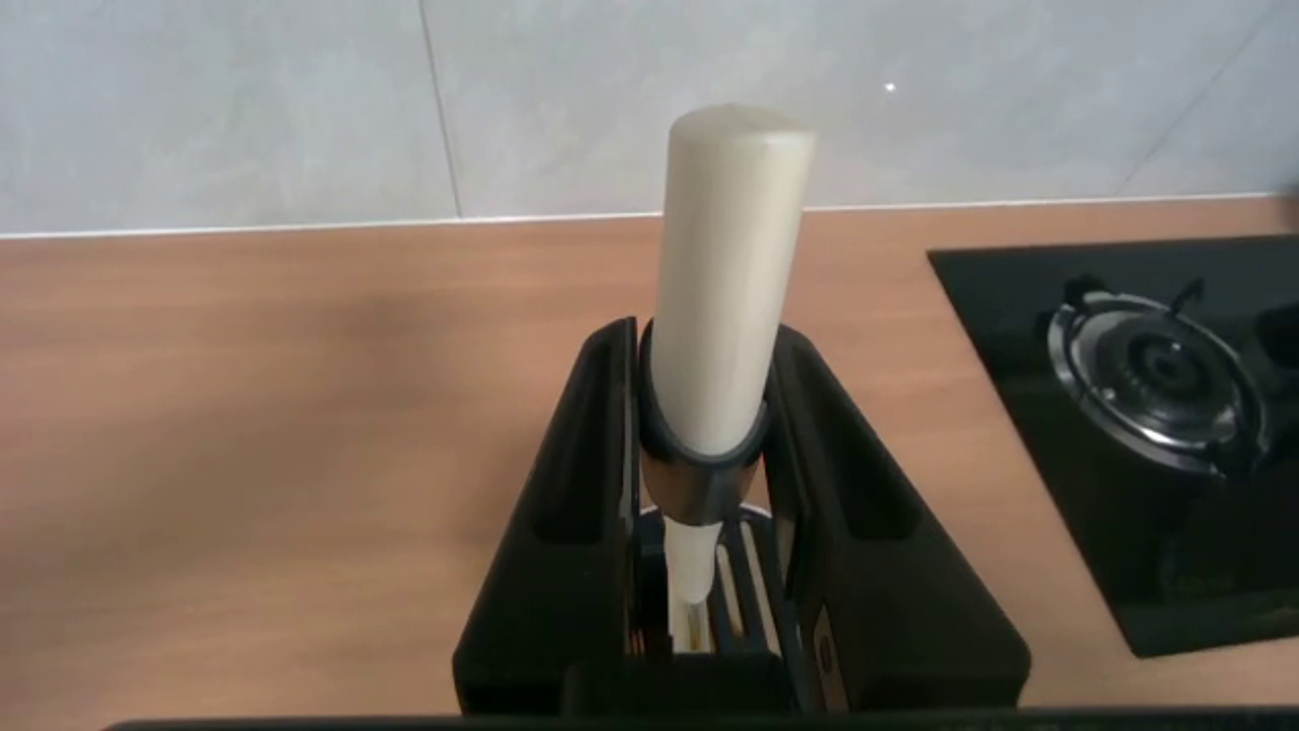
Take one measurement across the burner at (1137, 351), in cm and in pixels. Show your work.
Actual span ≈ 21.6 cm
Edge pixels: (1089, 282), (1221, 472)
Span in pixels = √((1221 − 1089)² + (472 − 282)²) = 231 px
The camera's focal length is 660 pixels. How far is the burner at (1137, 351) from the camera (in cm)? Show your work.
Depth = focal length × actual span / span in pixels = 660 × 21.6 / 231 = 61.7 cm
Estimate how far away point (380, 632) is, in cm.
46.8
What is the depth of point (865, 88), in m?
0.643
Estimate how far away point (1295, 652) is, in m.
0.497
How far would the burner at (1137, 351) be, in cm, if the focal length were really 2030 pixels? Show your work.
Depth = focal length × actual span / span in pixels = 2030 × 21.6 / 231 = 189.8 cm
